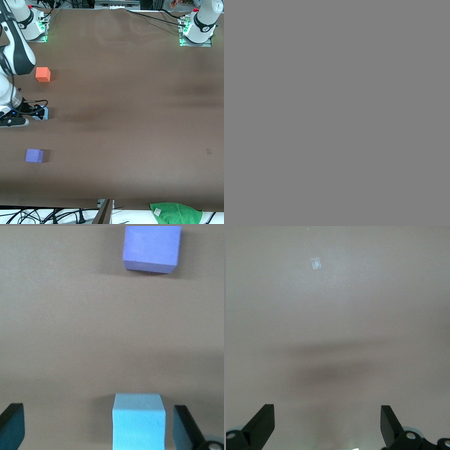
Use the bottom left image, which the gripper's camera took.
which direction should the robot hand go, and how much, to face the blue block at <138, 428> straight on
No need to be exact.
3 cm to the right, 8 cm down
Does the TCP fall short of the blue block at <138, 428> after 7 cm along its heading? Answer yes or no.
yes
